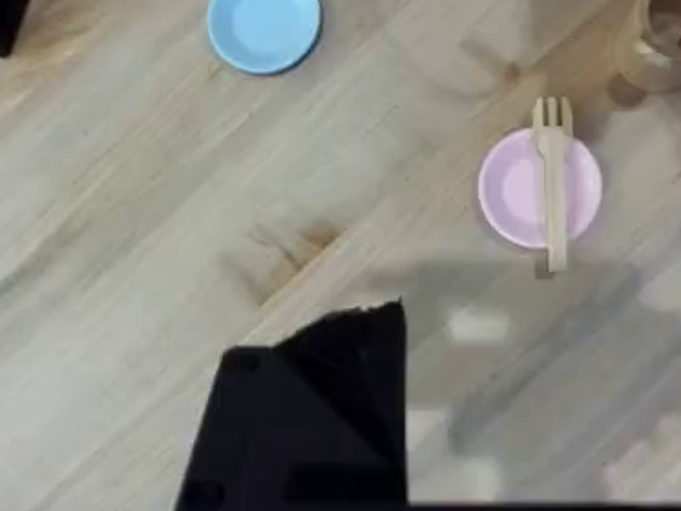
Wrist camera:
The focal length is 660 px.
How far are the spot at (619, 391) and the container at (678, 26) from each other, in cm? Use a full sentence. A string stretched from the spot at (619, 391) to the container at (678, 26) would measure 24 cm.
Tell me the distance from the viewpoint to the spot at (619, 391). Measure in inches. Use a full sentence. Seen from the camera, the spot at (619, 391) lies at a depth of 16 in.
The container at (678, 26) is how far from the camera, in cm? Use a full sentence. Measured from the camera, the container at (678, 26) is 42 cm away.
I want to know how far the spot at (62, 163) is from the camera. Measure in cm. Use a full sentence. The spot at (62, 163) is at a depth of 49 cm.
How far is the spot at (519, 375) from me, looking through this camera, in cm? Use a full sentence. In camera coordinates, the spot at (519, 375) has a depth of 42 cm.
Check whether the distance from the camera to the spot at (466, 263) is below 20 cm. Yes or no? no
